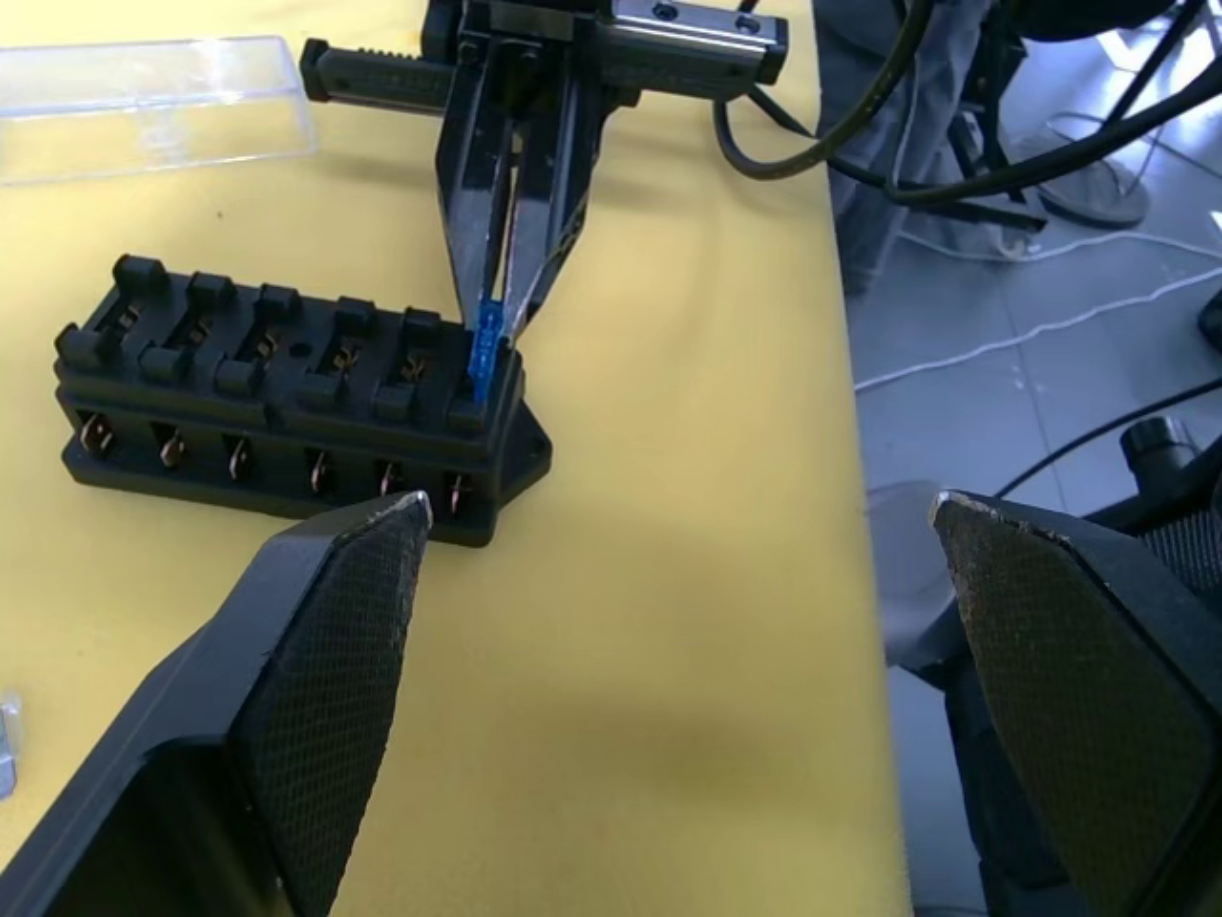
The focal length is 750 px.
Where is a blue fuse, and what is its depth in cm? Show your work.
Location: (482, 367)
Edges: (475, 399), (494, 300)
Span in pixels = √((494 - 475)² + (399 - 300)²) = 101 px
Physical span ≈ 2.2 cm
Distance = focal length · physical span / span in pixels = 750 · 2.2 / 101 = 16.3 cm
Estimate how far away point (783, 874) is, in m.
0.142
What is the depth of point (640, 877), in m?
0.138
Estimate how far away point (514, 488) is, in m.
0.178
